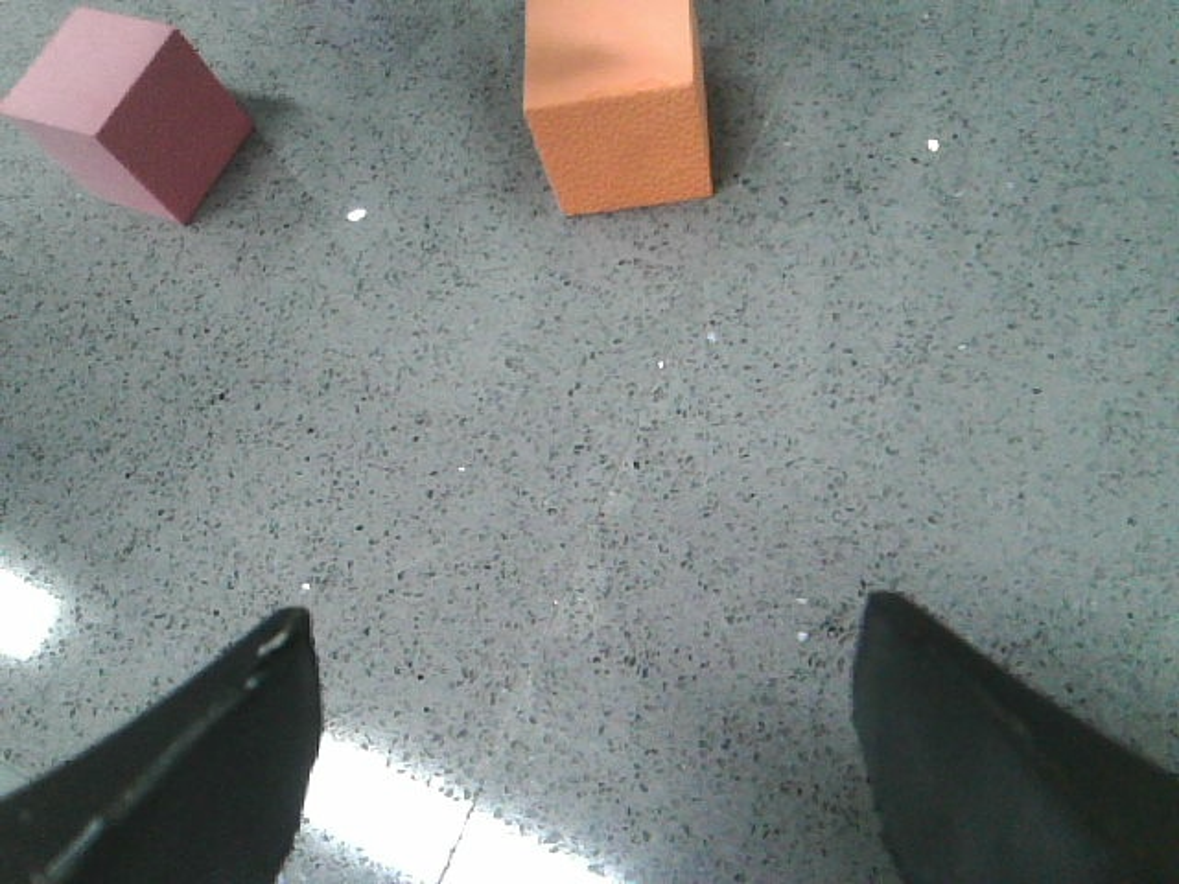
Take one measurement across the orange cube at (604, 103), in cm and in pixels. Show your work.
Real size ≈ 6.1 cm
Endpoints: (526, 109), (704, 96)
Size in the image = √((704 − 526)² + (109 − 96)²) = 178 px
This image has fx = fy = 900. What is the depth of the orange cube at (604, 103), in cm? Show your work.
Depth = focal length × real size ÷ size in the image = 900 × 6.1 ÷ 178 = 30.8 cm
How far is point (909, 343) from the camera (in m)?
0.312
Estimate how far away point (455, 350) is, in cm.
35.1
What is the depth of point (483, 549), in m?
0.315
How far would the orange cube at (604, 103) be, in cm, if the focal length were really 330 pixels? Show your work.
Depth = focal length × real size ÷ size in the image = 330 × 6.1 ÷ 178 = 11.3 cm
